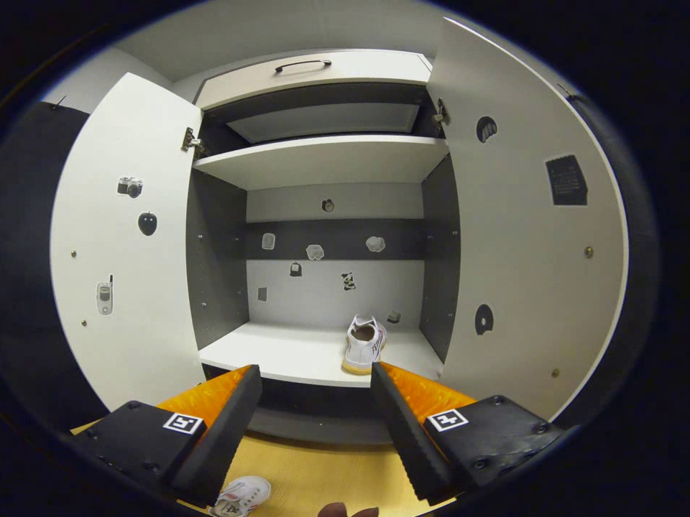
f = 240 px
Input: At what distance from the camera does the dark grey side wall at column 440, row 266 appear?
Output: 45.2 centimeters
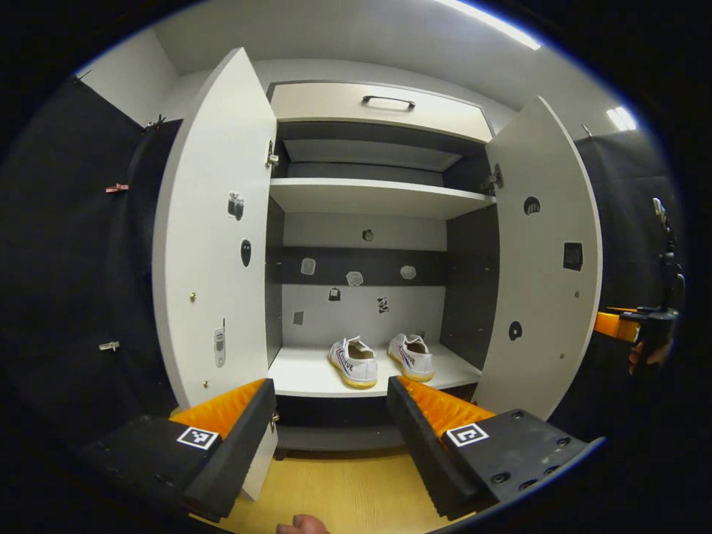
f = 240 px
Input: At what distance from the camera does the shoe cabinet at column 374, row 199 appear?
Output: 52.4 centimeters
